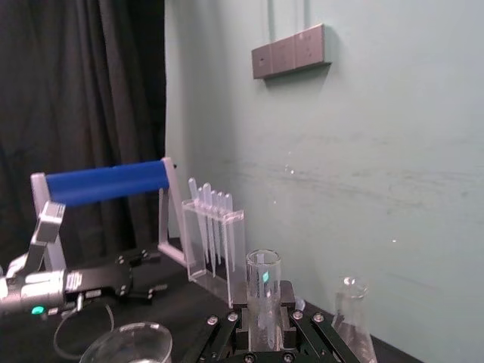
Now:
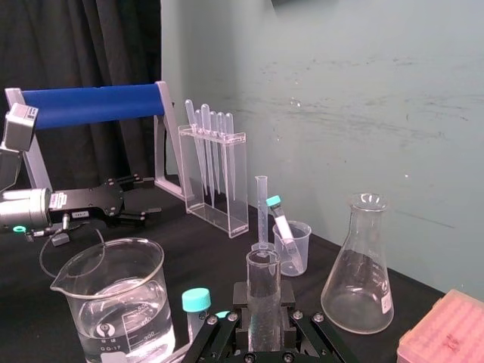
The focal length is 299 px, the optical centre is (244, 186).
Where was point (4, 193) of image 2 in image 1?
[27, 277]
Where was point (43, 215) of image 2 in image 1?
[60, 296]
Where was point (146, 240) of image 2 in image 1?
[156, 326]
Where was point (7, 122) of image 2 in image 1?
[40, 221]
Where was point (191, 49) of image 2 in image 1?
[193, 117]
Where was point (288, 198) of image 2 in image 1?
[286, 258]
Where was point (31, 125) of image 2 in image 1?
[59, 222]
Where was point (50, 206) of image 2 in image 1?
[66, 287]
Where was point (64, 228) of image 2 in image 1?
[79, 308]
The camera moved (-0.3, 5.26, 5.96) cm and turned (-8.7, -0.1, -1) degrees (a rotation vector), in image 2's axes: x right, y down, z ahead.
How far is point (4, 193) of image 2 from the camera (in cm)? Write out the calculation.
In image 1: (27, 277)
Lens distortion: small
Corrected for the turn = (27, 277) rotated by (8.7, 0.1, 1) degrees = (34, 226)
Disparity in y = 226 − 193 = 33 px
Pixels from centre = 226 − 186 = 40 px
Depth = (focal length × move down − pixels from centre × move ahead) ÷ disparity = (299 × 5.26 − 40 × 5.96) ÷ 33 = (1572.74 − 238.4) ÷ 33 = 1334.34 ÷ 33 = 40.4 cm
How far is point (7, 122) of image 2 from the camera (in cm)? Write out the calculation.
In image 1: (40, 221)
Lens distortion: small
Corrected for the turn = (40, 221) rotated by (8.7, 0.1, 1) degrees = (42, 172)
Disparity in y = 172 − 122 = 50 px
Pixels from centre = 172 − 186 = -14 px
Depth = (focal length × move down − pixels from centre × move ahead) ÷ disparity = (299 × 5.26 − (-14) × 5.96) ÷ 50 = (1572.74 − (-83.44)) ÷ 50 = 1656.18 ÷ 50 = 33.1 cm
